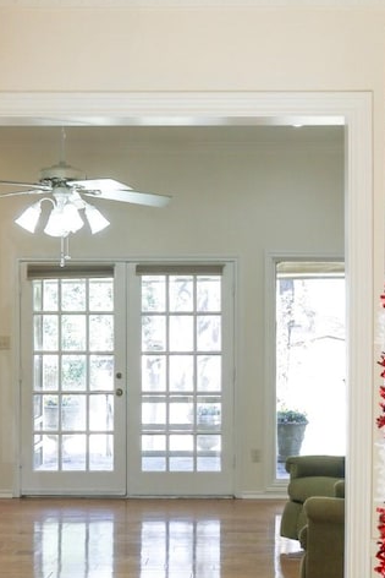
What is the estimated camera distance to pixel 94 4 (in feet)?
11.2

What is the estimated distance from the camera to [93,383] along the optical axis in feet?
32.3

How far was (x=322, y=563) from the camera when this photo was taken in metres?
5.75

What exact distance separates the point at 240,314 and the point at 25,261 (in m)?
2.07

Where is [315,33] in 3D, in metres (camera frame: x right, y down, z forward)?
(0.38, -0.79, 3.42)

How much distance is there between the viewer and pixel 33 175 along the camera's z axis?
9.74m

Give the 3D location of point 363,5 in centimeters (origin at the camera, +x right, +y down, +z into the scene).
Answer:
(53, -87, 341)

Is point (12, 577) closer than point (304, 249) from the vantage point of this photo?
Yes

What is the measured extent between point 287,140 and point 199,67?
648 centimetres

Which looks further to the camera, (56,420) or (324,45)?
(56,420)

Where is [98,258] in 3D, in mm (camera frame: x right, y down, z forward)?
(-879, -276, 9829)

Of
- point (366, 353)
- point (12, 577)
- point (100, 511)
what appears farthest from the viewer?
point (100, 511)

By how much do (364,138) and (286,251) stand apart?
21.5 feet

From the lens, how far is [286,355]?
10251mm

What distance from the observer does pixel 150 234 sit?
9.88m

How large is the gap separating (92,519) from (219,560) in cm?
186

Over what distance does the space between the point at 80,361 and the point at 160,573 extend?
349 centimetres

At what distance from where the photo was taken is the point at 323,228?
32.8 feet

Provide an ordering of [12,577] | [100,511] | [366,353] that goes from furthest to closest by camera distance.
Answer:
[100,511], [12,577], [366,353]

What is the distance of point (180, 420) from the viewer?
32.2 feet

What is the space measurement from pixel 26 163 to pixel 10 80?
21.4ft

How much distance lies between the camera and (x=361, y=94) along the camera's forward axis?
3396 millimetres
